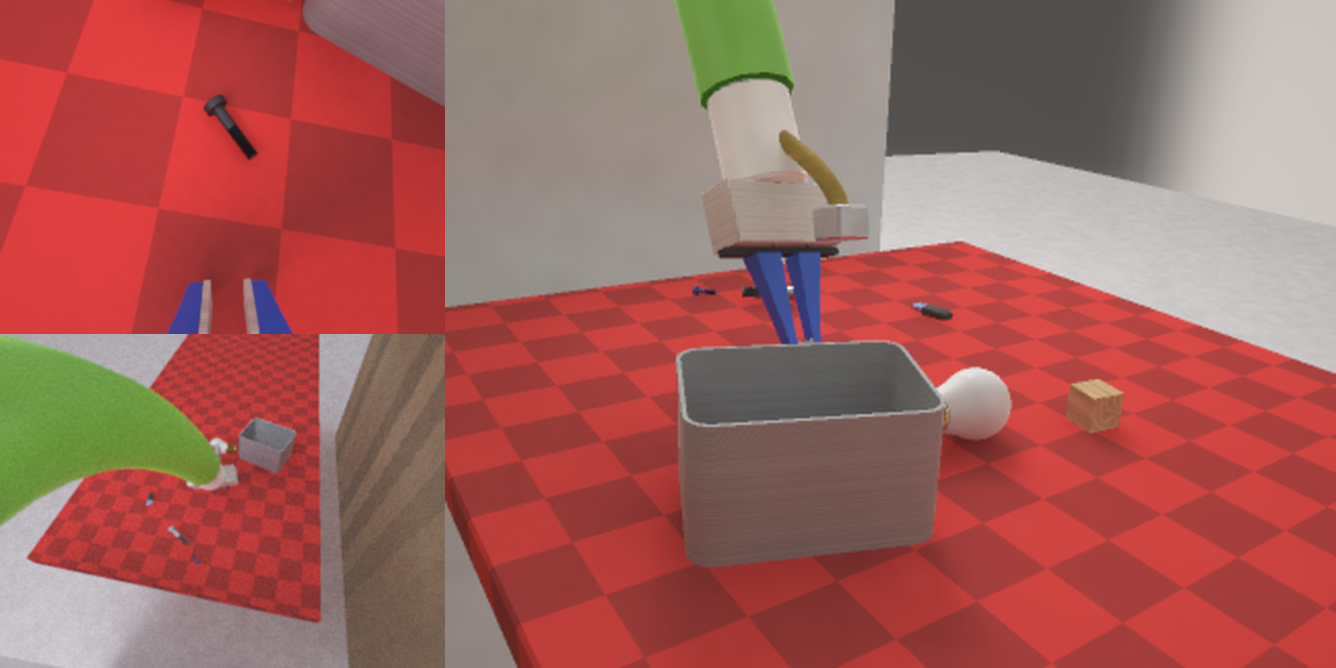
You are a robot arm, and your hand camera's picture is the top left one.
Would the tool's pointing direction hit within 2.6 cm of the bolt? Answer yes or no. no
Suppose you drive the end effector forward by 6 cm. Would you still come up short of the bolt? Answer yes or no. no
